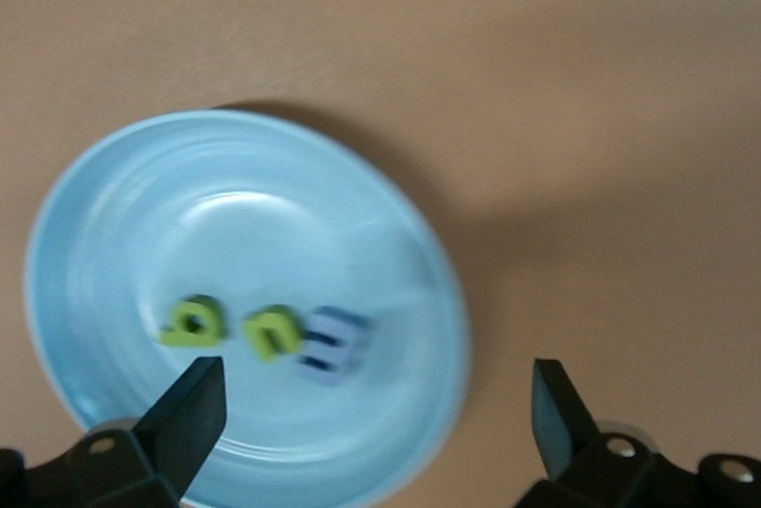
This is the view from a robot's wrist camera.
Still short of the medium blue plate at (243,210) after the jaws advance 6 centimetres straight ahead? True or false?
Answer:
true
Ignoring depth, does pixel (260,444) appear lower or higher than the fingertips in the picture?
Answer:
lower
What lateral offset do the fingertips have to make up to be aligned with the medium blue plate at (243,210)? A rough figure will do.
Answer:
7 centimetres to the left
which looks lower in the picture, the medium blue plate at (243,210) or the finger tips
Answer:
the finger tips
